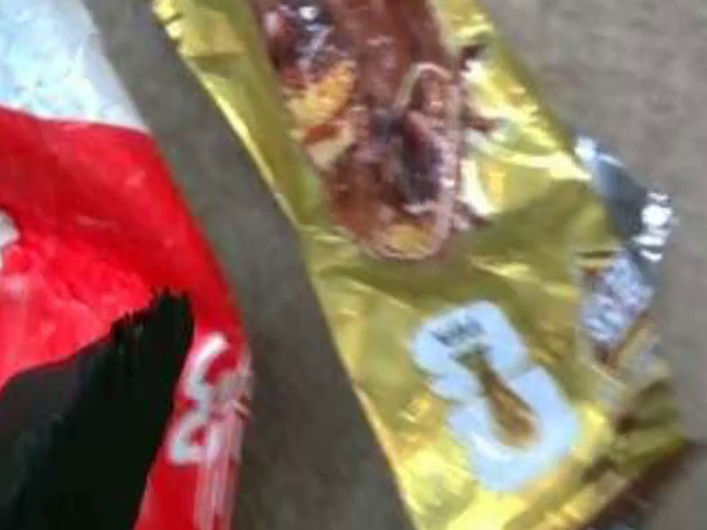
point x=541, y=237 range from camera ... 14.3 cm
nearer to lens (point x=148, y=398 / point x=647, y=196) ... point x=148, y=398
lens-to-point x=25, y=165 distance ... 12.9 cm
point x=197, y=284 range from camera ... 12.8 cm
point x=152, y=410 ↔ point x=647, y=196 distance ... 11.3 cm
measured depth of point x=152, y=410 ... 11.1 cm
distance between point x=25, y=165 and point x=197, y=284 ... 3.3 cm
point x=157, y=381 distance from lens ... 11.3 cm
